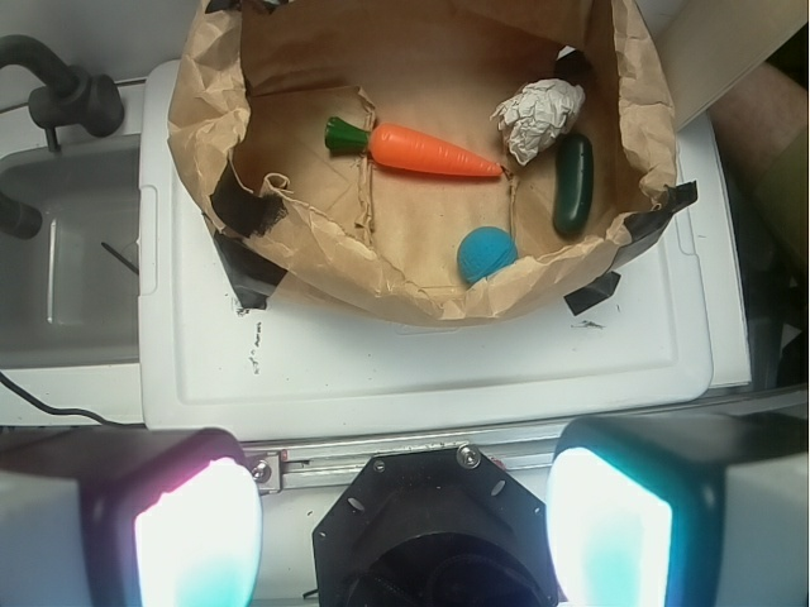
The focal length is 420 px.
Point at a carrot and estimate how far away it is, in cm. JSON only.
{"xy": [424, 149], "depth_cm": 28.5}
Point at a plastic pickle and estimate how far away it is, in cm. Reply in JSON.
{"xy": [572, 185], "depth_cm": 28.5}
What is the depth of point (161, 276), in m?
0.29
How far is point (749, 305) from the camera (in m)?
0.30
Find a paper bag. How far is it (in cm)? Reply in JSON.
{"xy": [204, 109], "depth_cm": 19.8}
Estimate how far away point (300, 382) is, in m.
0.28
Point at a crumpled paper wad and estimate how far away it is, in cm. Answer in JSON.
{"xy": [539, 119], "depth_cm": 25.8}
